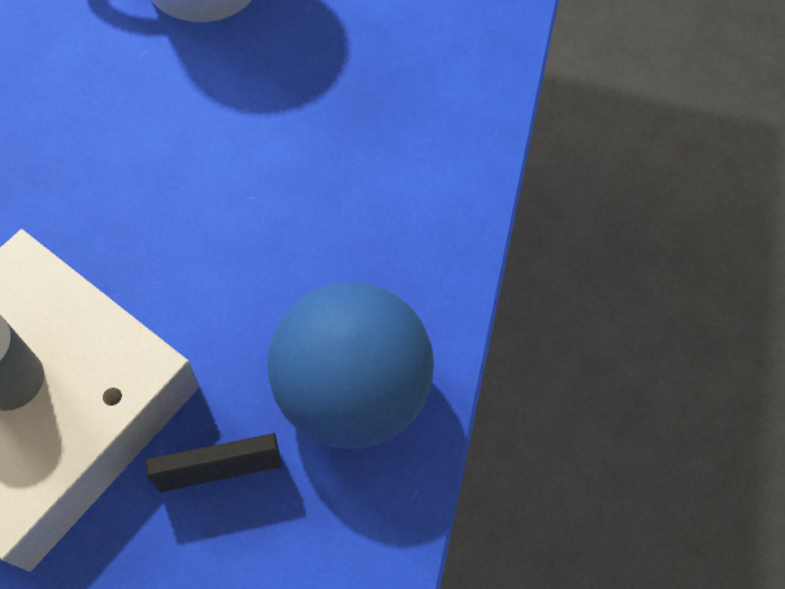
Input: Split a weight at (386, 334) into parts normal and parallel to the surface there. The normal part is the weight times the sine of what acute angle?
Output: 67°.
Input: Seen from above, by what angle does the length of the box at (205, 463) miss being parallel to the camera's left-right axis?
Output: 13°.
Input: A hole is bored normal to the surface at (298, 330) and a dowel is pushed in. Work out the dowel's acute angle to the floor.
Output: 51°.
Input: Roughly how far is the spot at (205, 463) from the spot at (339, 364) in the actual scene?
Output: 0.07 m.
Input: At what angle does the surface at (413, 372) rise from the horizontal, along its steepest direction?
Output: 52°.
